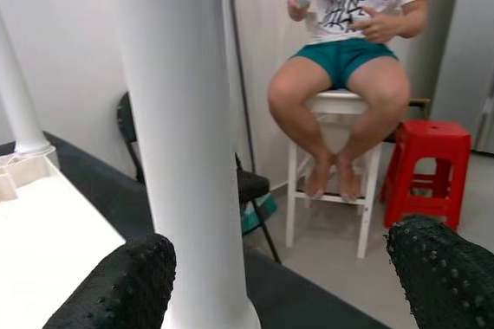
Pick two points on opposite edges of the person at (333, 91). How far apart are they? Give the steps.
Actual size ≈ 40.2 cm
Edge pixels: (273, 78), (407, 107)
Apparent size = √((407 - 273)² + (107 - 78)²) = 137 px
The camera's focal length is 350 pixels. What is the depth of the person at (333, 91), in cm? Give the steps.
Distance from the camera = focal length × actual size / apparent size = 350 × 40.2 / 137 = 102.7 cm
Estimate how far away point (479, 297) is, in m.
0.066
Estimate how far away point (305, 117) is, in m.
1.108
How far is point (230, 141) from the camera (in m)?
0.159
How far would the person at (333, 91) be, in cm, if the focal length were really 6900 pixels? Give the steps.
Distance from the camera = focal length × actual size / apparent size = 6900 × 40.2 / 137 = 2024.7 cm
